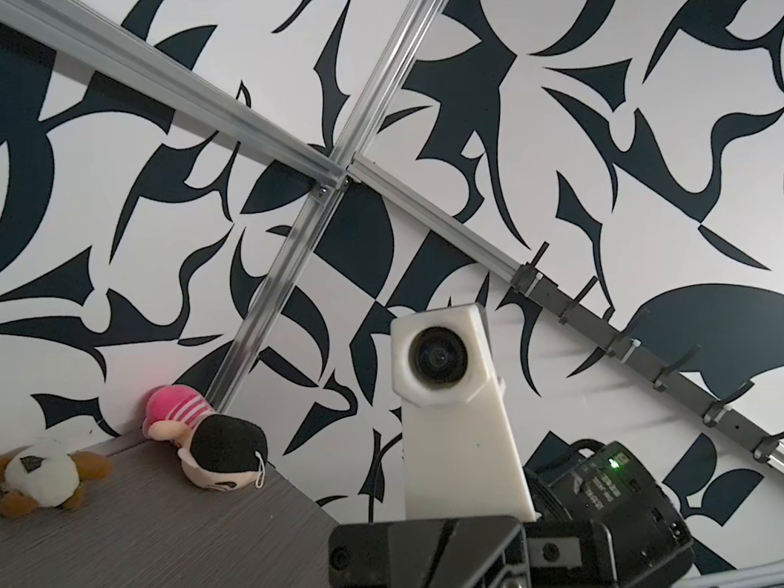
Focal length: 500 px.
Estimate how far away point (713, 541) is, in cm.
71.8
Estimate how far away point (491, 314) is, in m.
0.756
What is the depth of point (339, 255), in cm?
80.2
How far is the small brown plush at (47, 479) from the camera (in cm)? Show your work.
Actual size ≈ 6.6 cm
Endpoints: (43, 443), (51, 506)
Size in the image = √((51 − 43)² + (506 − 443)²) = 64 px
Distance = focal length × actual size ÷ size in the image = 500 × 6.6 ÷ 64 = 51.6 cm
